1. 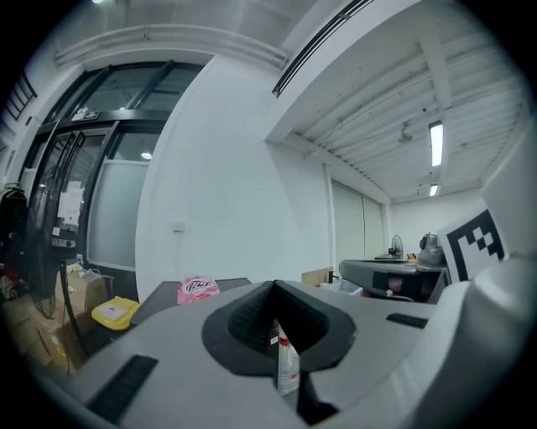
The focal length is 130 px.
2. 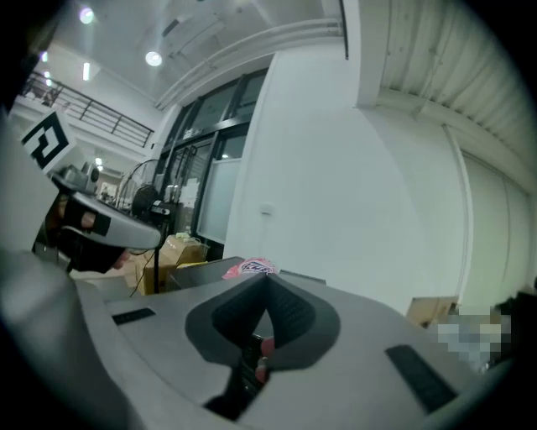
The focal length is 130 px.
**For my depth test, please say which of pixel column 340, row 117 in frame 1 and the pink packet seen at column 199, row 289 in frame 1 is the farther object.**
pixel column 340, row 117 in frame 1

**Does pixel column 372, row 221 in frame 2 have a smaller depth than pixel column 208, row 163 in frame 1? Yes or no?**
Yes.

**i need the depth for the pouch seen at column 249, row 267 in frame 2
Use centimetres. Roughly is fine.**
53

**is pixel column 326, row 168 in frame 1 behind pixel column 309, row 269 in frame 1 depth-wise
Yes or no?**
Yes.

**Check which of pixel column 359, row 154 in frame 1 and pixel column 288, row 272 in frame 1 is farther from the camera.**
pixel column 359, row 154 in frame 1

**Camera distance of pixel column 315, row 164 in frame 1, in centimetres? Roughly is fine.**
187

